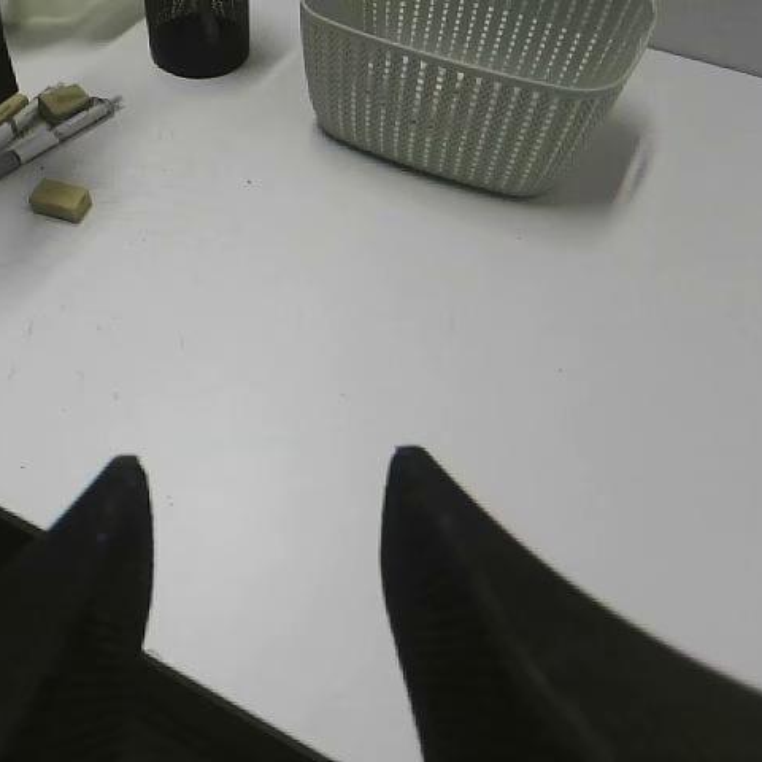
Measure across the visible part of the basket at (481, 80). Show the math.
True size ≈ 19.2 cm
Opposite edges: (310, 99), (618, 99)
Apparent size = 618 − 310 = 308 px
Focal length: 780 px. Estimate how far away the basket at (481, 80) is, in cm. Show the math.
Depth = focal length × true size / apparent size = 780 × 19.2 / 308 = 48.6 cm
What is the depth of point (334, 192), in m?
0.514
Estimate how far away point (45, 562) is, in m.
0.086
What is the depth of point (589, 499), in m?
0.377
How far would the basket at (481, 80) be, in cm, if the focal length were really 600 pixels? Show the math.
Depth = focal length × true size / apparent size = 600 × 19.2 / 308 = 37.4 cm
